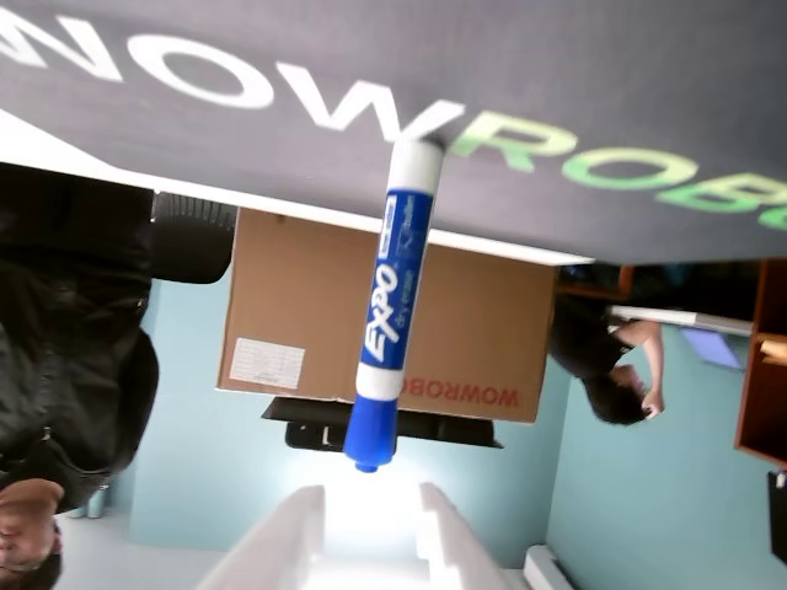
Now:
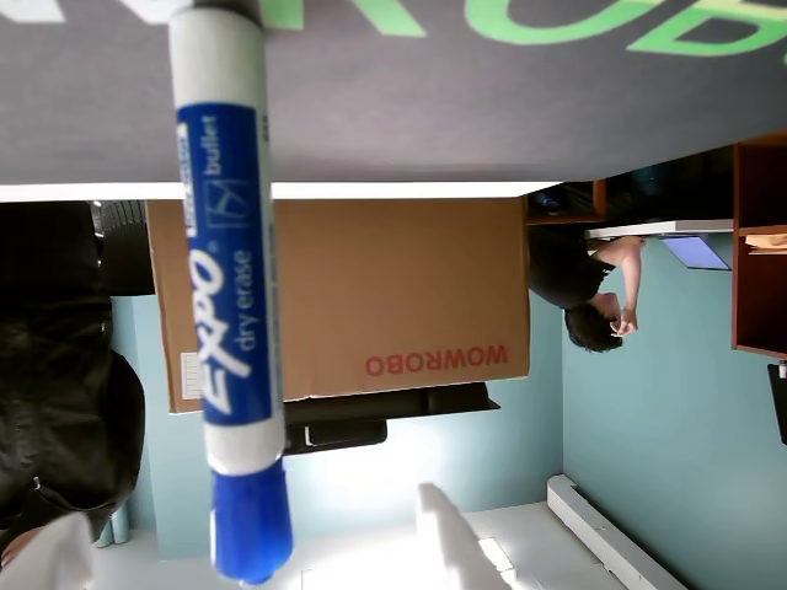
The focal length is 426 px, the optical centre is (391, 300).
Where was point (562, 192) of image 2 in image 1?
[592, 268]
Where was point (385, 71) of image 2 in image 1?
[499, 179]
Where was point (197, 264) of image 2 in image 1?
[382, 273]
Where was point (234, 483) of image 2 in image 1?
[374, 403]
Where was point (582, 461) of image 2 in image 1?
[564, 536]
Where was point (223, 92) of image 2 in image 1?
[421, 186]
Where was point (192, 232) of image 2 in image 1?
[383, 255]
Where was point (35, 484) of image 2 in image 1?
[43, 434]
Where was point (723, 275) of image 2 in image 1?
[735, 375]
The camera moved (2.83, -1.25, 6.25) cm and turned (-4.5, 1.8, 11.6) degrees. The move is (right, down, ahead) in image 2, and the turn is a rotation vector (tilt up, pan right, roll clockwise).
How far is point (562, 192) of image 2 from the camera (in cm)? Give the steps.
Same point in image 1: (592, 268)
Lens distortion: small
With the camera's turn undone = (592, 268) rotated by (4.5, -1.8, -11.6) degrees = (565, 196)
Parallax in y = 196 - 192 = 4 px, too small to triangulate
Depth by eye: about 153.4 cm
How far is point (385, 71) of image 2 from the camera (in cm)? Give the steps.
Same point in image 1: (499, 179)
Lens distortion: small
With the camera's turn undone = (499, 179) rotated by (4.5, -1.8, -11.6) degrees = (457, 125)
Parallax in x = 457 - 385 = 72 px
Pixels from centre = 457 - 391 = 66 px
Depth = (focal length * move right - pixels from centre * move ahead) / parallax = (426 * 2.83 - 66 * 6.25) / 72 = (1205.58 - 412.5) / 72 = 793.08 / 72 = 11.0 cm
